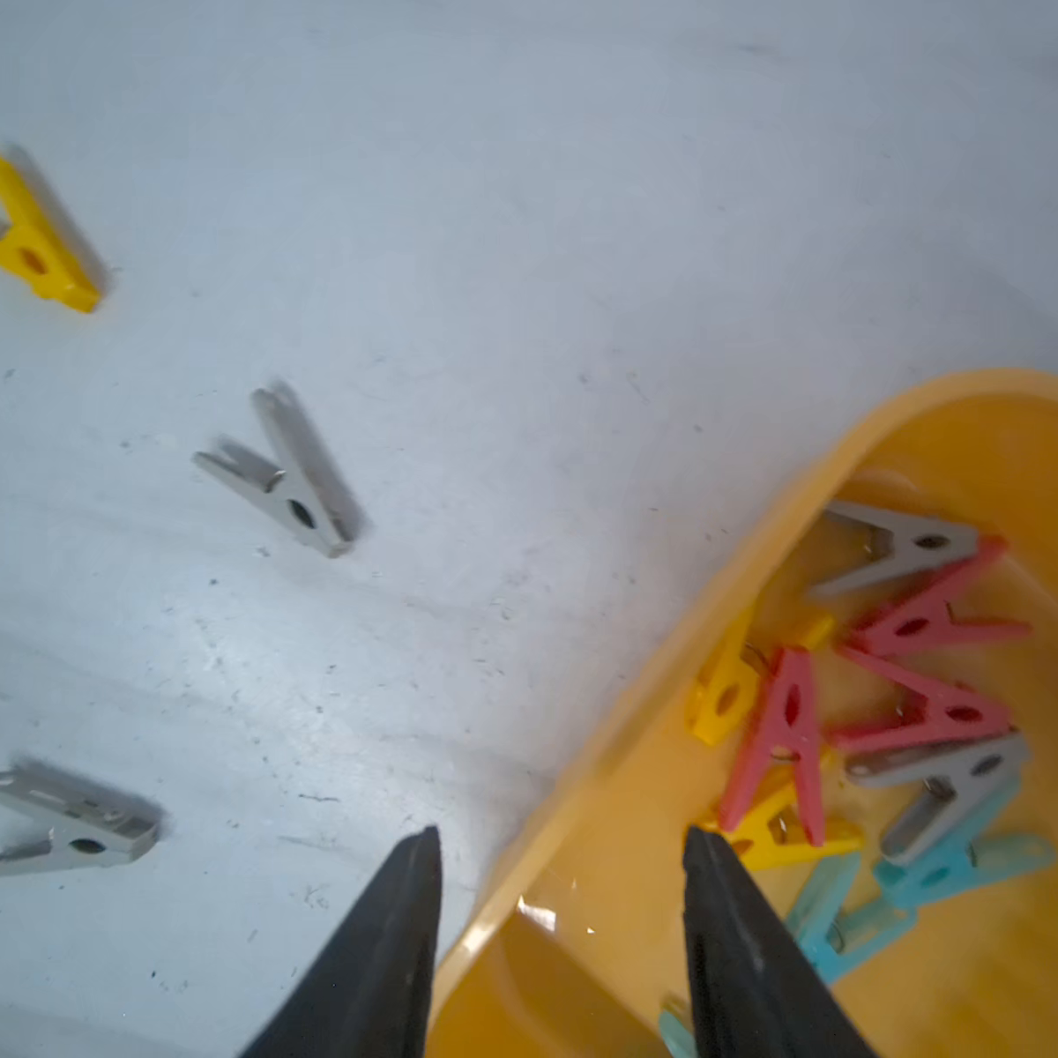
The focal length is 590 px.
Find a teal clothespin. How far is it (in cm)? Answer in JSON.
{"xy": [839, 938], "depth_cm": 19.7}
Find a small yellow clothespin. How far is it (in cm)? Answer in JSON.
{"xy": [28, 251], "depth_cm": 19.4}
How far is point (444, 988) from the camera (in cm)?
12.3
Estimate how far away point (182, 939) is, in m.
0.203
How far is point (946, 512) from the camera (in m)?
0.197
